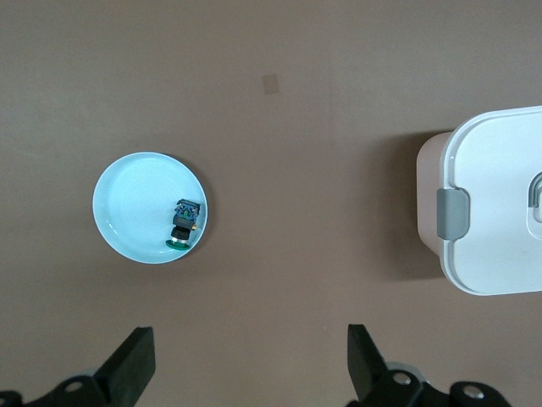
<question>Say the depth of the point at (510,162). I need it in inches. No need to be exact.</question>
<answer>15 inches</answer>
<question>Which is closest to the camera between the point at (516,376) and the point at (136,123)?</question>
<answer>the point at (136,123)</answer>
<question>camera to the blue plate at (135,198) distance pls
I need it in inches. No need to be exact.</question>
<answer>21 inches</answer>
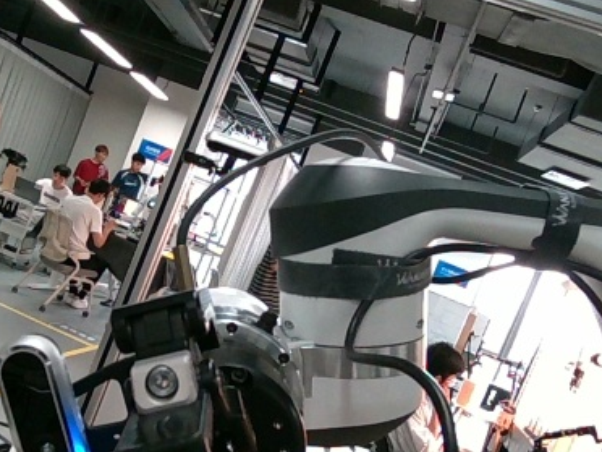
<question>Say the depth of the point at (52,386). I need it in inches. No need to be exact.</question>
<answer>9 inches</answer>
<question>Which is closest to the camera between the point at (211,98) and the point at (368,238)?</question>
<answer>the point at (368,238)</answer>
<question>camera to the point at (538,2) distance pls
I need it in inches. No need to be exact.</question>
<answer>45 inches</answer>
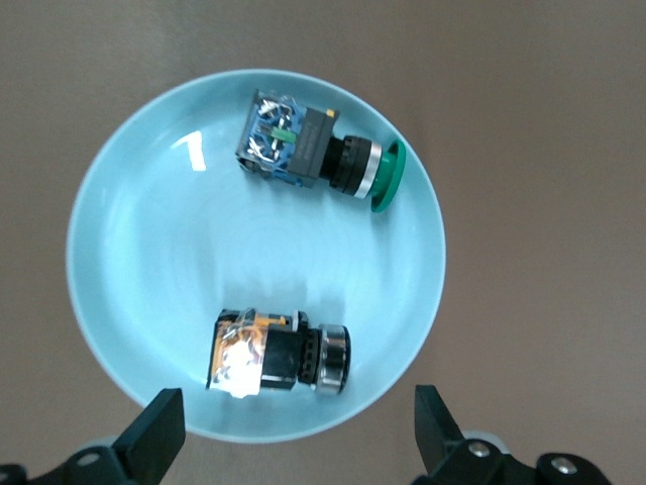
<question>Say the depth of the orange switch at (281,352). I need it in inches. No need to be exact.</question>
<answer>7 inches</answer>
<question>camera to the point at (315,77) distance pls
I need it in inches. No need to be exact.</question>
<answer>8 inches</answer>
